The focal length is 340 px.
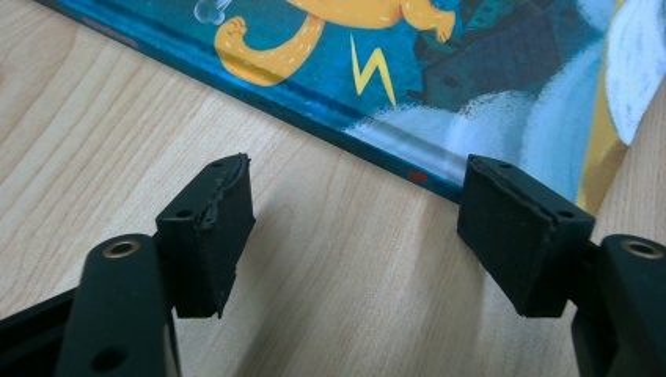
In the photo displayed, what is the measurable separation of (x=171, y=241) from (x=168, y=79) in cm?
9.1

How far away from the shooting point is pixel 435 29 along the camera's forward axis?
0.106m

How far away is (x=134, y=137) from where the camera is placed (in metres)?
0.119

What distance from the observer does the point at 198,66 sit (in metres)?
0.125

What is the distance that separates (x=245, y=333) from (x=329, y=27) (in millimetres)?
96

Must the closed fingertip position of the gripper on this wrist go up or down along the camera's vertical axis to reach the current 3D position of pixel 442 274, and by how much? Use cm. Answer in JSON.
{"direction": "down", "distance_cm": 2.3}

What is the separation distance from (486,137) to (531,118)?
0.014 meters

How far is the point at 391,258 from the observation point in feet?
0.332

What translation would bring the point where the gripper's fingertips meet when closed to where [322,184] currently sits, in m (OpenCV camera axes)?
(-0.013, -0.003, 0.000)

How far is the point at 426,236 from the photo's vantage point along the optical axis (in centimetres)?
10.4

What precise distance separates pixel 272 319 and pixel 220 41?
95 millimetres

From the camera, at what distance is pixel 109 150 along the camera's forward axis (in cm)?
11.7

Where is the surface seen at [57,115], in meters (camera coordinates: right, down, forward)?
(-0.100, -0.027, 0.123)

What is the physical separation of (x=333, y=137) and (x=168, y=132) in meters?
0.059

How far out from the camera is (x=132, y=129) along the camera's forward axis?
4.74 inches

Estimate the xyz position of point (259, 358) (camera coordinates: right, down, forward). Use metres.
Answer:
(-0.019, 0.045, 0.090)

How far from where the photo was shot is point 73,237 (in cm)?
10.3

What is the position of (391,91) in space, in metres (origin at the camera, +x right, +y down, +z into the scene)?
(0.018, -0.029, 0.103)

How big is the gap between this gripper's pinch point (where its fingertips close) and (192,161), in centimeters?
5.9

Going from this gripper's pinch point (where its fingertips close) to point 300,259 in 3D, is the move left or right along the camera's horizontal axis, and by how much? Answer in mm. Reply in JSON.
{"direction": "left", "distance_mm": 19}

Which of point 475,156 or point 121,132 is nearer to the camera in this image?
point 475,156

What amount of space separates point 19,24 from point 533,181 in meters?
0.200

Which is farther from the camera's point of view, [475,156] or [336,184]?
[336,184]

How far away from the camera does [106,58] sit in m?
0.135

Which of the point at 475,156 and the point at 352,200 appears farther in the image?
the point at 352,200
